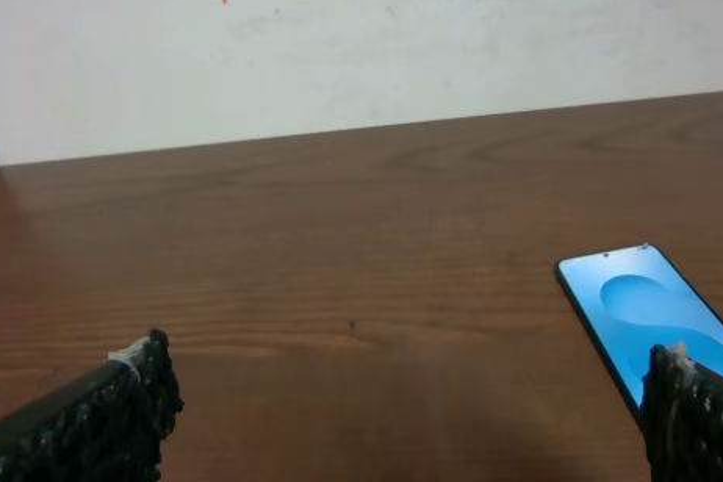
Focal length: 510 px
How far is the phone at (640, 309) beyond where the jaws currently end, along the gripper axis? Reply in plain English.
The phone at (640, 309) lies ahead of the gripper tips, along the gripper axis, by 17.8 centimeters.
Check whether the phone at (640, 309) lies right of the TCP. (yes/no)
Yes.
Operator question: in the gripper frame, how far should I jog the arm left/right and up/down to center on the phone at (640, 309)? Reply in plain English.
In the gripper frame, pointing the fingers straight at the phone at (640, 309) calls for a shift of 13.8 centimeters to the right and 12.3 centimeters down.
